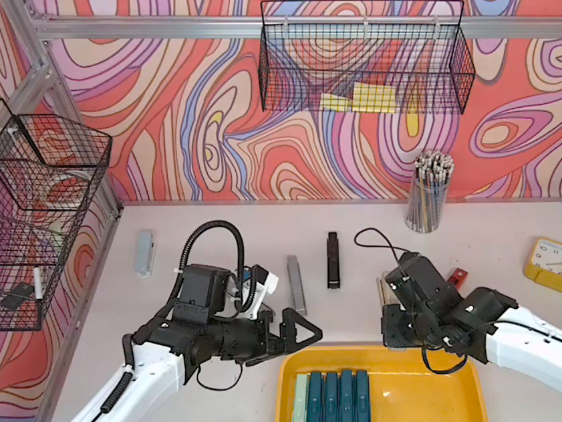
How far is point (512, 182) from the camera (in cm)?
124.3
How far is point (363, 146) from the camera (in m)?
1.157
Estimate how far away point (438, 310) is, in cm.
63.1
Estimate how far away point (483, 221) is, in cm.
120.4
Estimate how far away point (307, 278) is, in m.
1.074
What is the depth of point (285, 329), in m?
0.699
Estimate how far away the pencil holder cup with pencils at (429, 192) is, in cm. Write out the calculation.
Opposite edges: (420, 235), (438, 149)
Actual span ≈ 20.8 cm
Apparent span = √((438 - 420)² + (235 - 149)²) = 88 px
Focal length ≈ 490 px
Depth = focal length × actual span / apparent span = 490 × 20.8 / 88 = 115.8 cm
